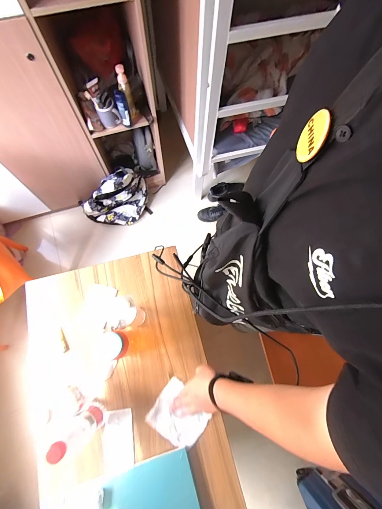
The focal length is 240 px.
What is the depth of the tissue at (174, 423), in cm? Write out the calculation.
Edges: (157, 398), (202, 434)
Actual size ~ 15.8 cm
Size in the image = sqrt((202 - 157)**2 + (434 - 398)**2) = 58 px
Depth = focal length * actual size / size in the image = 240 * 15.8 / 58 = 65.4 cm
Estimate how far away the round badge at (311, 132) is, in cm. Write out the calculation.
Edges: (327, 109), (300, 163)
Actual size ~ 5.4 cm
Size in the image = sqrt((327 - 300)**2 + (163 - 109)**2) = 60 px
Depth = focal length * actual size / size in the image = 240 * 5.4 / 60 = 21.6 cm
